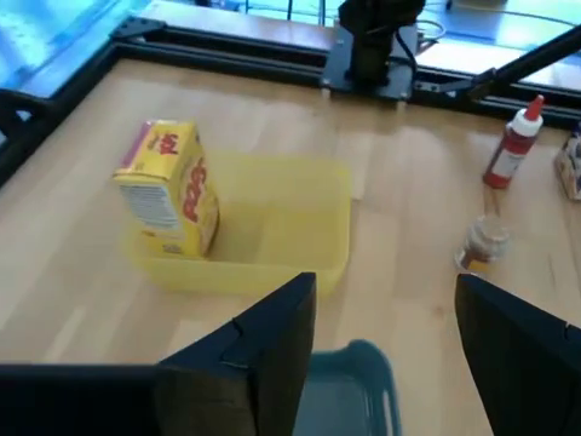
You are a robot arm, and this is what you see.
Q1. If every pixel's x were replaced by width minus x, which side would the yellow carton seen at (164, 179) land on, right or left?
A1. Right

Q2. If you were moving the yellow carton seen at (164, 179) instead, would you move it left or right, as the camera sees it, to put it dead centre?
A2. Right

